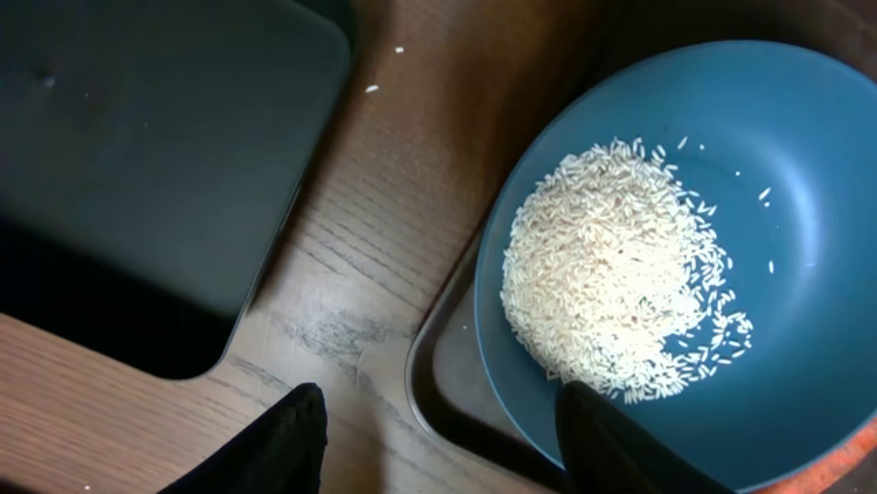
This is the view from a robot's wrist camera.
Input: Tell me how wide the rice at (610, 246) is.
Output: 10.6 cm
Input: The dark-blue bowl at (762, 100) is how far from the rice at (610, 246)?
Output: 9.1 cm
